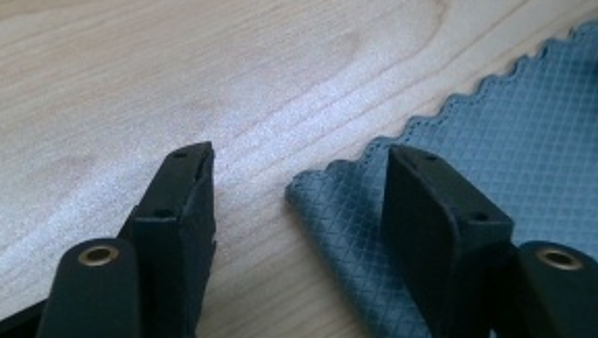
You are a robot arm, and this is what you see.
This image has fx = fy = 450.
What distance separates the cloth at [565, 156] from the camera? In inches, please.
5.2 inches.
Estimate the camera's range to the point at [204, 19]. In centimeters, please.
12.9 centimeters.
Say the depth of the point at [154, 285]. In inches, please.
2.8 inches.
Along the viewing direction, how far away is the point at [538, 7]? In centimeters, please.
15.1 centimeters.
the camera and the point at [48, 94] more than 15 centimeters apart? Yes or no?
No.
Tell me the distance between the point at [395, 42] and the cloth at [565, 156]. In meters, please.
0.057 meters.
